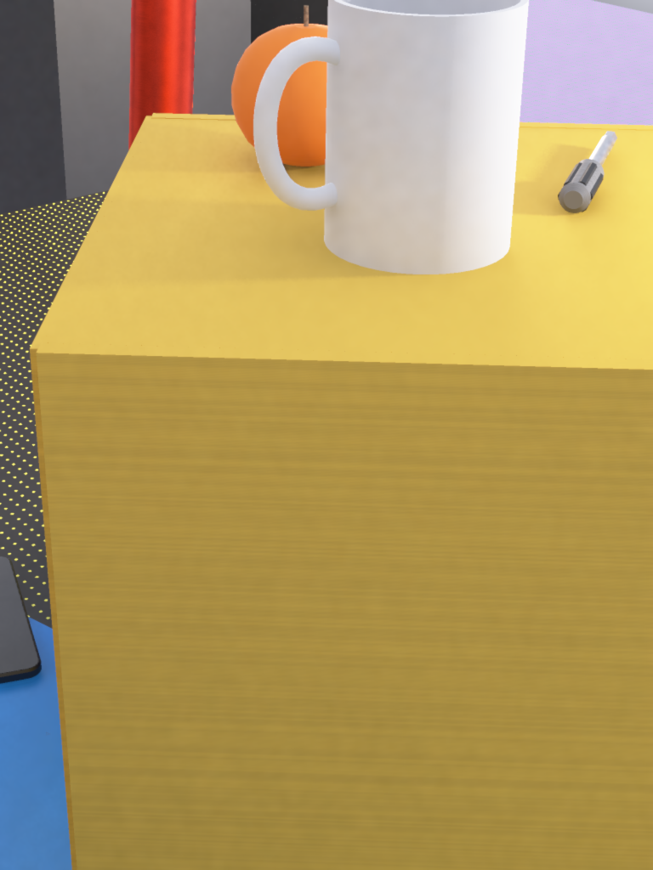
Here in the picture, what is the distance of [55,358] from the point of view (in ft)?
1.893

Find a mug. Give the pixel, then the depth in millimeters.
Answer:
(410, 131), 628 millimeters

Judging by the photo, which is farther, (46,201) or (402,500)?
(46,201)

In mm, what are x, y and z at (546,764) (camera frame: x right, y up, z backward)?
(97, -145, -660)

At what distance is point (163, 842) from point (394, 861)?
0.106 metres

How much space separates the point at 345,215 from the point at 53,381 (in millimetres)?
159

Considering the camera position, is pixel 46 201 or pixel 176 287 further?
pixel 46 201

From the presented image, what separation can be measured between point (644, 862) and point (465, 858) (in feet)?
0.266

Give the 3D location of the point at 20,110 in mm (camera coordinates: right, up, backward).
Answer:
(-455, 483, -2240)

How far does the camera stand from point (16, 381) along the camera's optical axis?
4.757 ft

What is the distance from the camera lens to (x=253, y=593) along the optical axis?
2.046ft

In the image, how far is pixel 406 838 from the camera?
682 mm

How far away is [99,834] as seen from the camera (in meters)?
0.687

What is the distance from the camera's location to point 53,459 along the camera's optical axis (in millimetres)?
597

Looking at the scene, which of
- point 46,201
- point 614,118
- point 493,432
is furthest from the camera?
point 614,118

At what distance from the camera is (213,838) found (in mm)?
686

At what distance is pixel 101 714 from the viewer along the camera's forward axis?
65.5cm

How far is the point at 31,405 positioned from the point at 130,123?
12.66 inches
